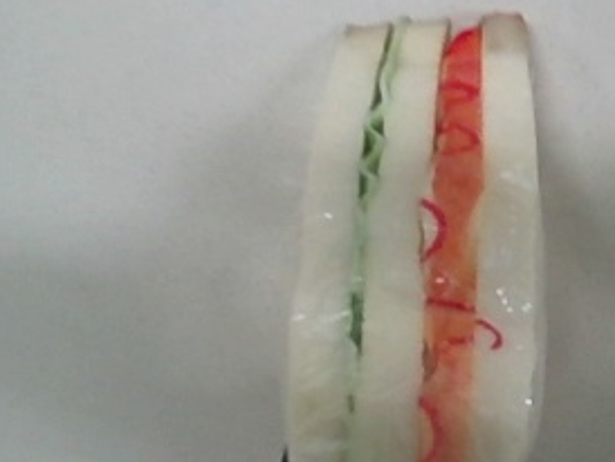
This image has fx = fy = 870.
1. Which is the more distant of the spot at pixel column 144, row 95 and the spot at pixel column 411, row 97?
spot at pixel column 144, row 95
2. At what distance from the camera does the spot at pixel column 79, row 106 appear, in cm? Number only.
24.4
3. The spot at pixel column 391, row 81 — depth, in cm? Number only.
19.4
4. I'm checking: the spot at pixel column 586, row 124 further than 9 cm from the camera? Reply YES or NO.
YES
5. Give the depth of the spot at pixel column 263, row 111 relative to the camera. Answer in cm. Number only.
23.4
